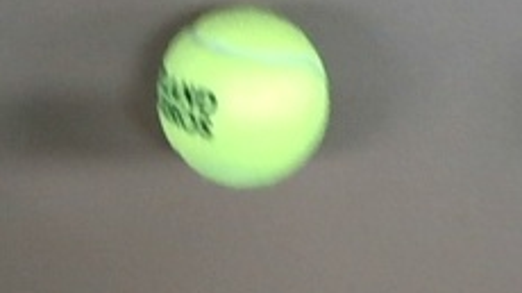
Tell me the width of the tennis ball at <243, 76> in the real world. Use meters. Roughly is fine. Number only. 0.06
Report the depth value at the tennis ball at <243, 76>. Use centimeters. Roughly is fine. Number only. 32
